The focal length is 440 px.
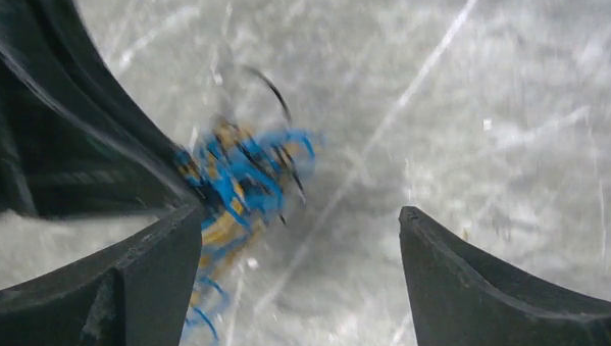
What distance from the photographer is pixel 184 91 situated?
0.360m

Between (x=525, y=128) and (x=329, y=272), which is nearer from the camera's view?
(x=525, y=128)

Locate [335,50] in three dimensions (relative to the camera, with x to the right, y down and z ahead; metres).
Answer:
(0.020, -0.081, 0.291)

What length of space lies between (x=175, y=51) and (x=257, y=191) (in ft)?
0.736

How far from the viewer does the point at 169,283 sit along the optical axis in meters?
0.119

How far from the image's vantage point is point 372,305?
0.254m

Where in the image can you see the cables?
(244,176)

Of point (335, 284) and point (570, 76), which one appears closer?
point (570, 76)

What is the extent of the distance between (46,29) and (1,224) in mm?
380

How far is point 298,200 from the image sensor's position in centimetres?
28.9

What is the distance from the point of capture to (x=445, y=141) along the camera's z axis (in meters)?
0.245

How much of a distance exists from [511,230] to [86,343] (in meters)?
0.202

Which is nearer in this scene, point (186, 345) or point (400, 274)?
point (400, 274)

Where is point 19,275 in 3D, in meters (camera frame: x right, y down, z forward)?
(-0.283, 0.101, 0.445)

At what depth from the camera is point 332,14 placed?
0.296 meters

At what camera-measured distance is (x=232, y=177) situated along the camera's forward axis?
198mm

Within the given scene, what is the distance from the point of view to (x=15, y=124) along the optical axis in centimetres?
18.7

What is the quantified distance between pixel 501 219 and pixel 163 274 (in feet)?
0.576
